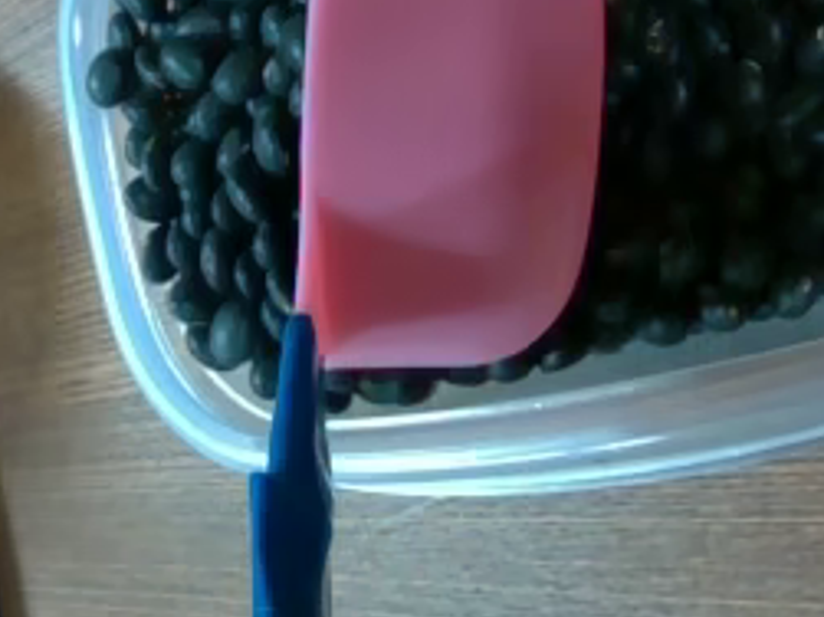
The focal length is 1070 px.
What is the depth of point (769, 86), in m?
0.156
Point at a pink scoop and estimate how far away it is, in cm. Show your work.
Pixel: (454, 37)
Endpoints: (306, 99), (597, 117)
Size in the image = sqrt((597 - 306)**2 + (117 - 99)**2) = 292 px
True size ~ 3.6 cm
Depth = focal length * true size / size in the image = 1070 * 3.6 / 292 = 13.2 cm
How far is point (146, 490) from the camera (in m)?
0.308
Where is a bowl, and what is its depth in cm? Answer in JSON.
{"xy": [658, 411], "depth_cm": 13.7}
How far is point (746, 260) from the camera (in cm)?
15.5
